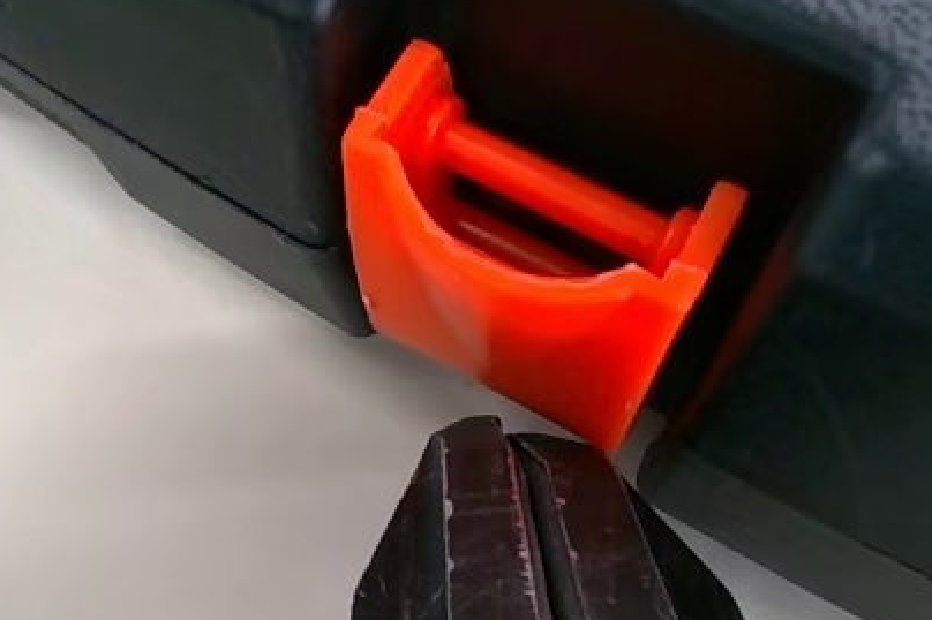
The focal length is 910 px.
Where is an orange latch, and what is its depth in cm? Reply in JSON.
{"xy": [570, 337], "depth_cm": 6.4}
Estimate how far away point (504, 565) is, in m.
0.07
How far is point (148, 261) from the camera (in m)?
0.12
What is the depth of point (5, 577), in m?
0.11
